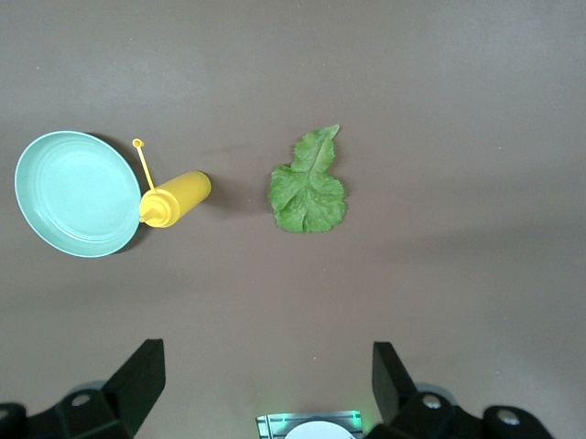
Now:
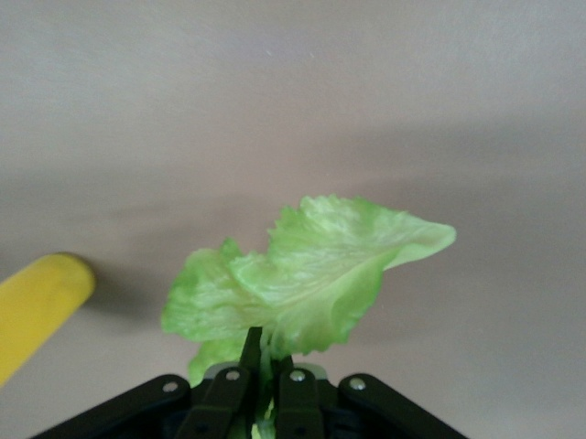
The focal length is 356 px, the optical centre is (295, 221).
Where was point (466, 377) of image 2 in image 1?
[420, 249]
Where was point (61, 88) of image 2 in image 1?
[205, 85]
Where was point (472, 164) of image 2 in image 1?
[407, 117]
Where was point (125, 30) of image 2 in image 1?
[236, 58]
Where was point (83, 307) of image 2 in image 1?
[202, 202]
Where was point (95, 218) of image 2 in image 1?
[214, 151]
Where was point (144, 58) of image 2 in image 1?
[244, 70]
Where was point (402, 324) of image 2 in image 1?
[378, 212]
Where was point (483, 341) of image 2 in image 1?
[427, 224]
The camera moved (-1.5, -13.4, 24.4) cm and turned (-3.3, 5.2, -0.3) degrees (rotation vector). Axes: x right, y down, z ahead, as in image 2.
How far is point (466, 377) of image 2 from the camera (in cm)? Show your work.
Match in image 1: (420, 249)
Lens distortion: small
With the camera's turn undone = (420, 249) rotated by (3.3, -5.2, 0.3) degrees = (384, 229)
Parallax in y = 229 − 377 = -148 px
Pixels from centre = 229 − 221 = 8 px
Depth = (focal length × move down − pixels from centre × move ahead) ÷ parallax = (356 × (-13.4) − 8 × 24.4) ÷ (-148) = (-4770.4 − 195.2) ÷ (-148) = -4965.6 ÷ (-148) = 33.6 cm
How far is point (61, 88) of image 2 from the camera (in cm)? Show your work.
Match in image 1: (205, 85)
Lens distortion: small
With the camera's turn undone = (205, 85) rotated by (3.3, -5.2, 0.3) degrees = (168, 56)
Parallax in x = 168 − 61 = 107 px
Pixels from centre = 168 − 295 = -127 px
Depth = (focal length × move right − pixels from centre × move ahead) ÷ parallax = (356 × (-1.5) − (-127) × 24.4) ÷ 107 = (-534 − (-3098.8)) ÷ 107 = 2564.8 ÷ 107 = 24.0 cm
